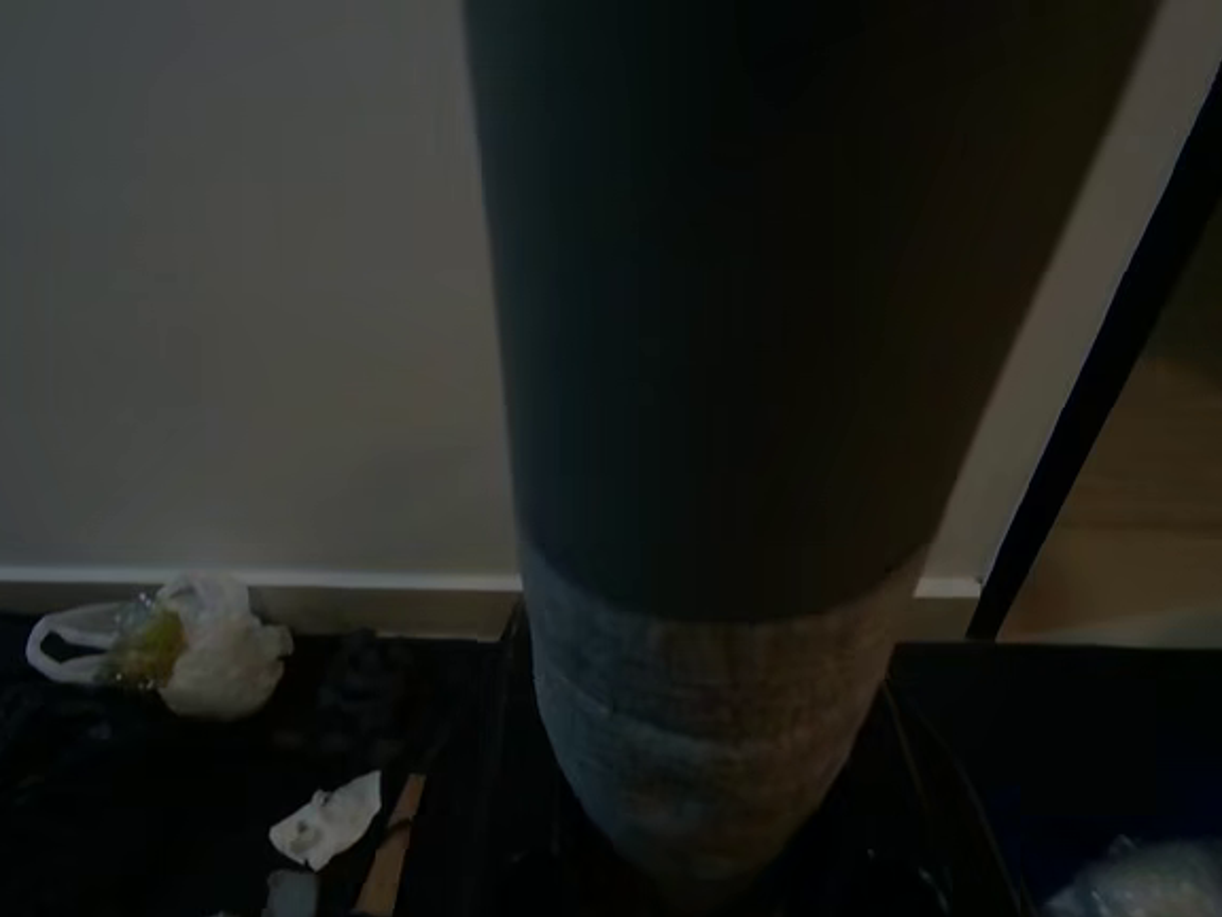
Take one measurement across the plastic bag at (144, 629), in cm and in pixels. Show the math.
Actual size ≈ 21.2 cm
Edges: (69, 609), (280, 666)
Size in pixels = √((280 - 69)² + (666 - 609)²) = 219 px
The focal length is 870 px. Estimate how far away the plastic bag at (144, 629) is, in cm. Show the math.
Depth = focal length × actual size / size in pixels = 870 × 21.2 / 219 = 84.2 cm
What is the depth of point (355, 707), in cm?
80.3
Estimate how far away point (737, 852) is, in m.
0.064
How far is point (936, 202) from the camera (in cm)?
4.2
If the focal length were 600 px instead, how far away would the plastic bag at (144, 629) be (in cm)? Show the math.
Depth = focal length × actual size / size in pixels = 600 × 21.2 / 219 = 58.1 cm
